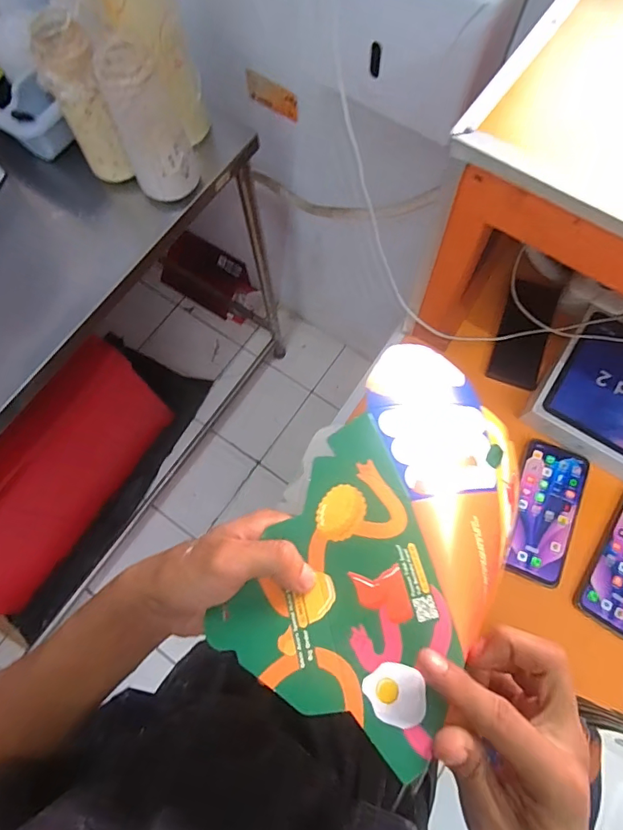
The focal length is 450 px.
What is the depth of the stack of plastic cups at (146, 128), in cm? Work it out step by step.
Edges: (110, 36), (180, 201)
Real span across the line of sight ≈ 25.3 cm
Span in the image = sqrt((180 - 110)^2 + (201 - 36)^2) = 179 px
Depth = focal length * real span / span in the image = 450 * 25.3 / 179 = 63.6 cm
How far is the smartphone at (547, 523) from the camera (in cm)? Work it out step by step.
Edges: (560, 448), (527, 578)
Real span across the line of sight ≈ 16.4 cm
Span in the image = sqrt((560 - 527)^2 + (578 - 448)^2) = 134 px
Depth = focal length * real span / span in the image = 450 * 16.4 / 134 = 55.1 cm
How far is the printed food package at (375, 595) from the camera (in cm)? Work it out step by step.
Edges: (490, 411), (294, 710)
Real span across the line of sight ≈ 22.0 cm
Span in the image = sqrt((490 - 294)^2 + (710 - 411)^2) = 358 px
Depth = focal length * real span / span in the image = 450 * 22.0 / 358 = 27.7 cm
